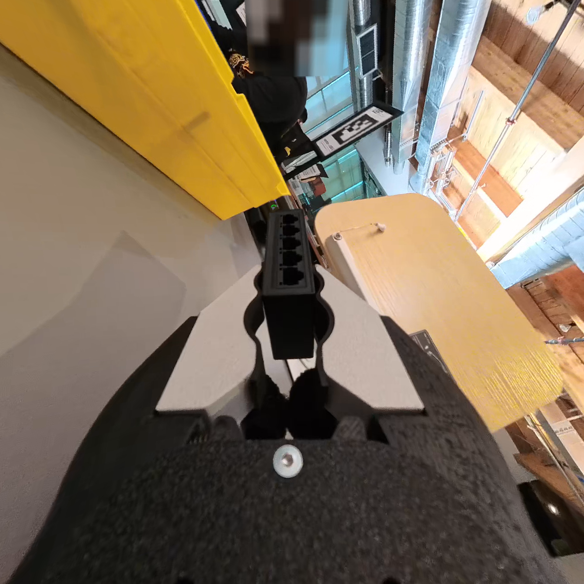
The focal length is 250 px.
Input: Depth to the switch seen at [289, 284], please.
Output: approx. 11.8 centimetres
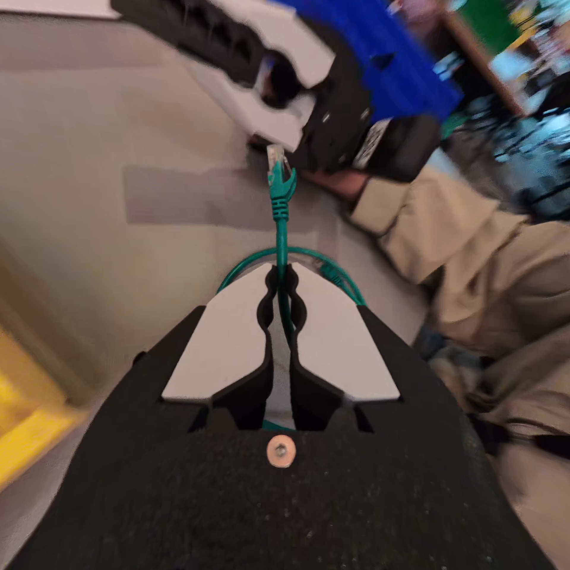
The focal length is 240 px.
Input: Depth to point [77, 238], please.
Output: approx. 18.7 centimetres
